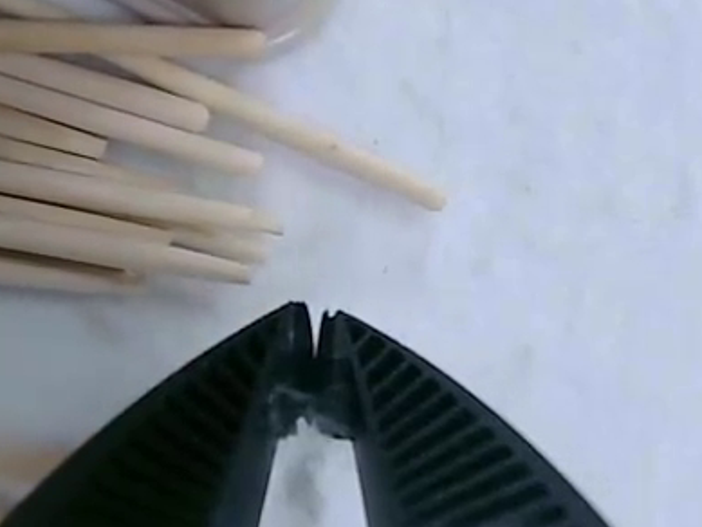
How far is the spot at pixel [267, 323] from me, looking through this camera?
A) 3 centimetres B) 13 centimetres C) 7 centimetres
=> B
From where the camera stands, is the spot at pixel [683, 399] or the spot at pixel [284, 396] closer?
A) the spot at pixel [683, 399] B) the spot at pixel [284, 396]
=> B
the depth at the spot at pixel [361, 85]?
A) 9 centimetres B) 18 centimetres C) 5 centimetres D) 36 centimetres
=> B
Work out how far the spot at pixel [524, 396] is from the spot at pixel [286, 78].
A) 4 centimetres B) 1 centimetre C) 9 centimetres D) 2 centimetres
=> C
